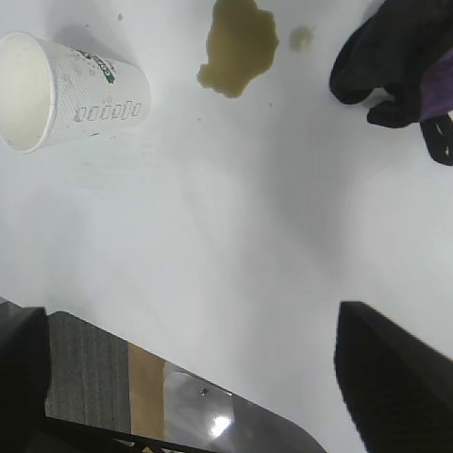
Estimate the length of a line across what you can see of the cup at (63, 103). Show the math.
True size: about 7.7 cm
Opposite edges: (51, 145), (80, 50)
Size in the image = sqrt((80 - 51)^2 + (145 - 50)^2) = 99 px
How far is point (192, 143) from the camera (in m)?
0.412
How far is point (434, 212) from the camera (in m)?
0.307
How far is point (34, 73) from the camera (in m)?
0.390
